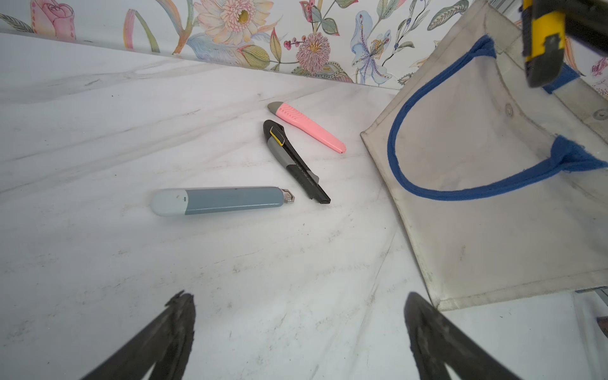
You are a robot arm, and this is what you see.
Q1. Is the pink knife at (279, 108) leftwards compared to the claw? Write 1 for yes and 0 for no.
A1. 1

Q2. Is the black-and-grey cutter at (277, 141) leftwards compared to the claw? Write 1 for yes and 0 for no.
A2. 1

Q3. How far to go forward till I'm level with the pink knife?
A3. Approximately 331 mm.

Q4. Up or down, and how much, to bring the fingers in line with the pink knife in the wrist camera picture?
A4. 31 mm up.

Q5. Along the approach direction, how far must the gripper still advance to reach the black-and-grey cutter?
A5. Approximately 253 mm.

